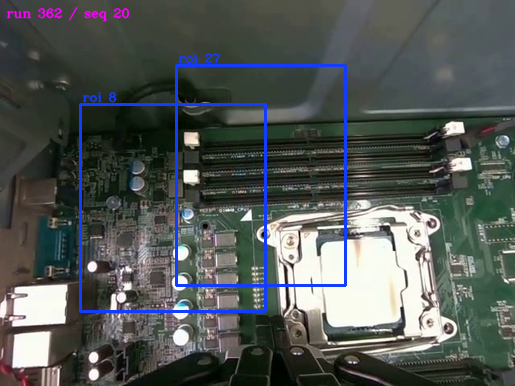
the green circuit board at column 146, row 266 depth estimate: 16.9 centimeters
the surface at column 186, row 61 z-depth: 13.1 centimeters
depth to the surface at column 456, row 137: 17.0 centimeters
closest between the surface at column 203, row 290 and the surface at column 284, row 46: the surface at column 284, row 46
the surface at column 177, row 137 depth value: 18.3 centimeters
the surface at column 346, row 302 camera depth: 16.1 centimeters
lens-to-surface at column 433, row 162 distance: 18.1 centimeters
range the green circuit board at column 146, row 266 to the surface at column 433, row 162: 17.0 centimeters
